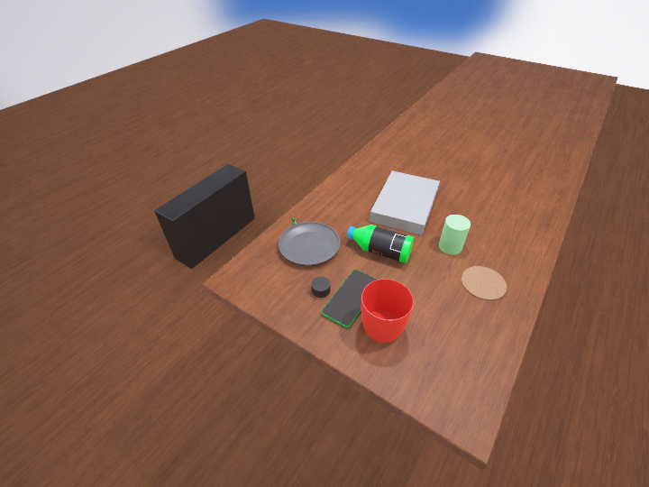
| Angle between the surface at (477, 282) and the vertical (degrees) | 90 |
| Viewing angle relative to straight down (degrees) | 46 |
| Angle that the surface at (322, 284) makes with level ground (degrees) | 1 |
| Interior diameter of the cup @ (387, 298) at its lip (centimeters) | 9.6 |
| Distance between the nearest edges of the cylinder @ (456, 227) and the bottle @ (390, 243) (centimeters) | 7.3 |
